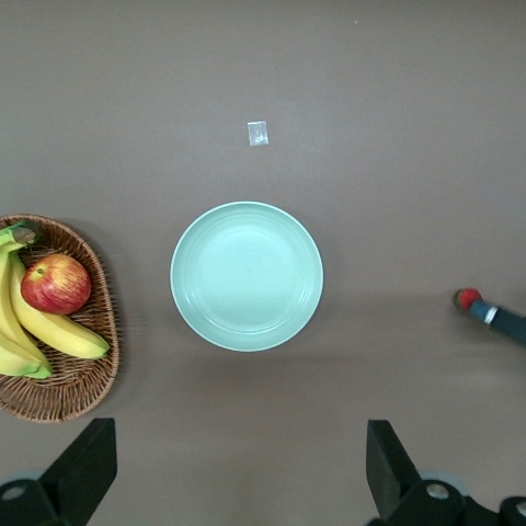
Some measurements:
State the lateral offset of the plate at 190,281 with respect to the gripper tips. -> 0.096 meters left
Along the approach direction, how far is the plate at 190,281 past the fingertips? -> 0.402 meters
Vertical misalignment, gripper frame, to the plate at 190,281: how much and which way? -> 0.009 meters up
